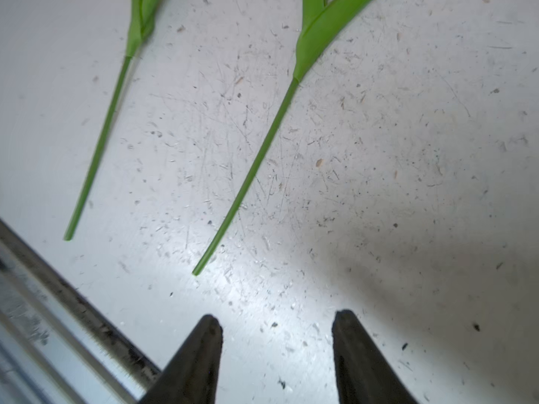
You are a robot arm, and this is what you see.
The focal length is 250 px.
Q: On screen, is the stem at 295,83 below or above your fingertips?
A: above
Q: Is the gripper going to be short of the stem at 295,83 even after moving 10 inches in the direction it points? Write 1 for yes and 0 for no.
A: 0
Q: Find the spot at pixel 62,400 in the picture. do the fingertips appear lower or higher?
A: higher
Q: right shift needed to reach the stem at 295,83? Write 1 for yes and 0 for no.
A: 1
